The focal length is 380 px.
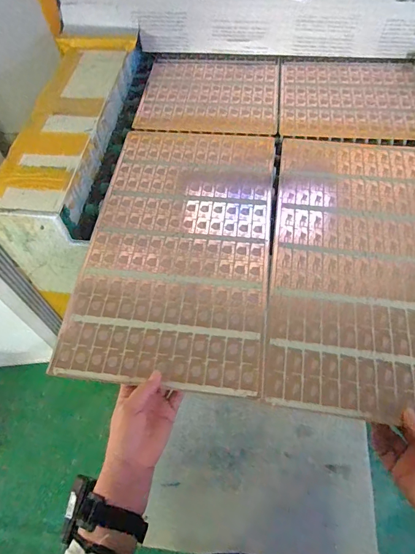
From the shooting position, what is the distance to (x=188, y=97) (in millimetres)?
860

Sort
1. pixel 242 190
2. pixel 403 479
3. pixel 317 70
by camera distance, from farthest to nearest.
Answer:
pixel 317 70
pixel 242 190
pixel 403 479

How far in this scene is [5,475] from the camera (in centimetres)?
143.7

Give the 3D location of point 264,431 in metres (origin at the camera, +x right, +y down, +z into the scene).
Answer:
(0.142, 0.386, 0.947)

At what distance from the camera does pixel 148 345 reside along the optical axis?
0.54 m

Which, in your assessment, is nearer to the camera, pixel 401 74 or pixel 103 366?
pixel 103 366

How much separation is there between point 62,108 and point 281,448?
91.3cm

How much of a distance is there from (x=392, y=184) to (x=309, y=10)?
18.14 inches

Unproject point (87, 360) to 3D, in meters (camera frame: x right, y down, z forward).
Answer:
(-0.172, 0.119, 0.535)

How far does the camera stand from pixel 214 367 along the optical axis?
1.724 ft

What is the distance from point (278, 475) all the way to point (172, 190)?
28.01 inches

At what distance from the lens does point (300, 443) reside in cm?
93.4

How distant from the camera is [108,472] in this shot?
454 mm

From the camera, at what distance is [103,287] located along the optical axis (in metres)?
0.60

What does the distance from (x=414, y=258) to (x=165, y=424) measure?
1.543 feet

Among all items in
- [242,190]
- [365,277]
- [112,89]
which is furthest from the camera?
[112,89]

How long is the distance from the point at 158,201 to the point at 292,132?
328 mm

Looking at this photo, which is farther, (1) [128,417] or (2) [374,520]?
(2) [374,520]

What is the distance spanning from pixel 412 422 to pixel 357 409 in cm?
6.4

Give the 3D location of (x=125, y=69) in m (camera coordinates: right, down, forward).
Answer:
(-0.196, -0.493, 0.889)

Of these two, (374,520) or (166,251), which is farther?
(374,520)

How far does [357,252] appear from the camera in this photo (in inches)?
24.61

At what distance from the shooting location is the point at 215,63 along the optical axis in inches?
36.96
